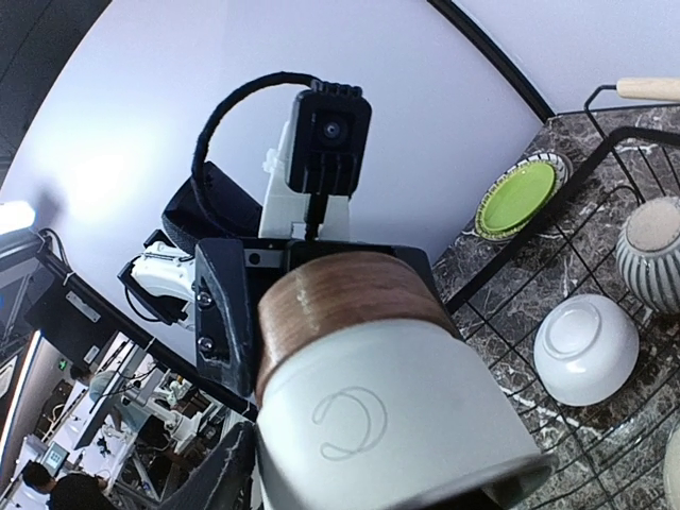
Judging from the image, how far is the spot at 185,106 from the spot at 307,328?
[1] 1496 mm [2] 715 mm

2

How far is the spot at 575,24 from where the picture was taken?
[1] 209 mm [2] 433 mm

2

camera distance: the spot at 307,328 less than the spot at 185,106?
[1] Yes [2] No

1

